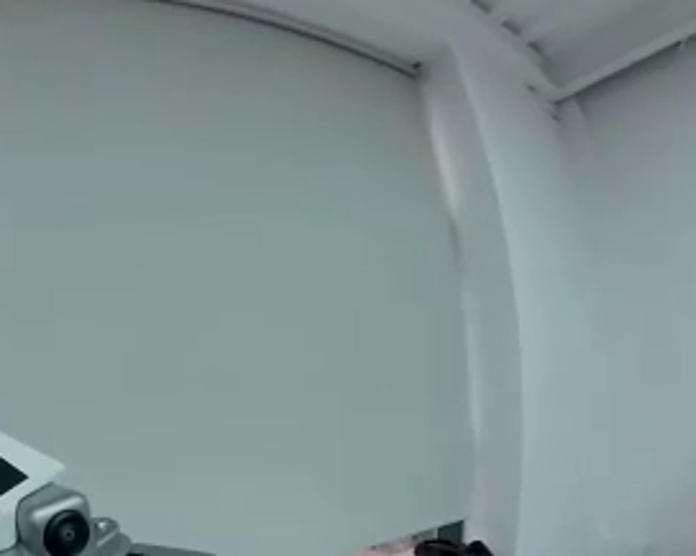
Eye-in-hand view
The camera is separated from the surface at [492, 98] by 1.9 m.
Of the surface at [513, 331] and the surface at [264, 198], the one in front from the camera's view is the surface at [264, 198].
The surface at [420, 265] lies at roughly 1.5 m from the camera.
The surface at [328, 183] is at a depth of 1.4 m.
The distance from the camera to the surface at [433, 421] is 1.4 m.
The depth of the surface at [369, 554] is 1.3 m.
